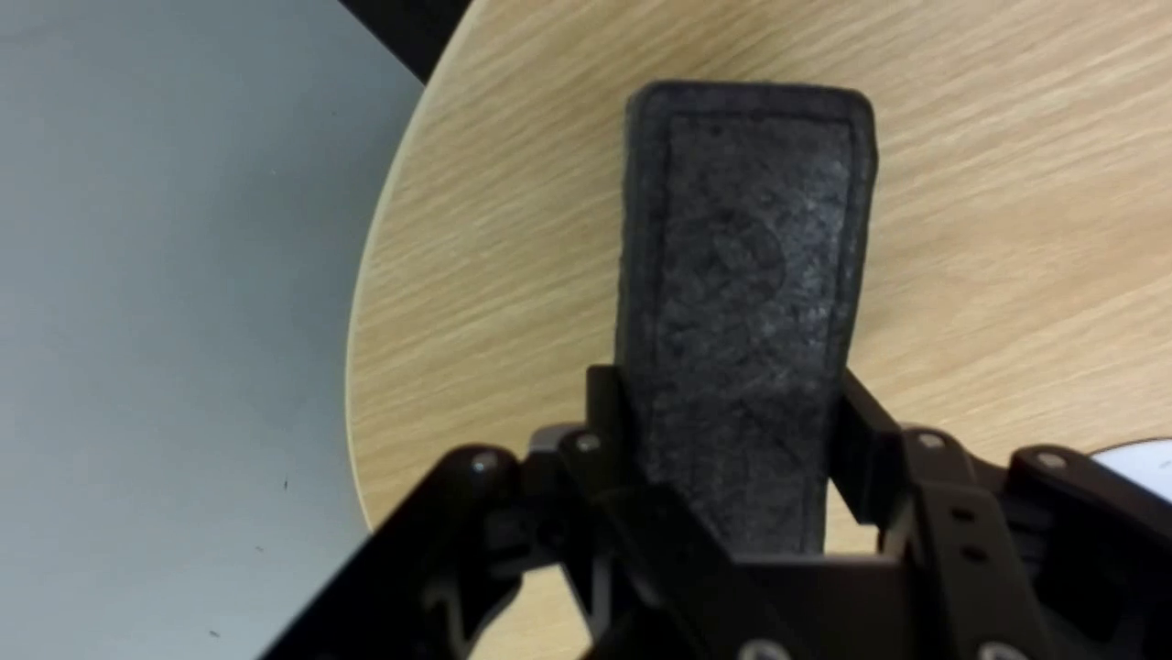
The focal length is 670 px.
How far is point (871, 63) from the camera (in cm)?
16.8
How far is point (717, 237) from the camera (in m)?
0.138
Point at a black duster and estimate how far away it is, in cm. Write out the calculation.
Position in the image: (746, 274)
Edge pixels: (618, 312), (851, 325)
Size in the image = sqrt((851 - 618)^2 + (325 - 312)^2) = 233 px
Actual size ≈ 5.0 cm
Distance from the camera = focal length * actual size / size in the image = 670 * 5.0 / 233 = 14.4 cm
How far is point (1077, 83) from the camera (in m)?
0.169
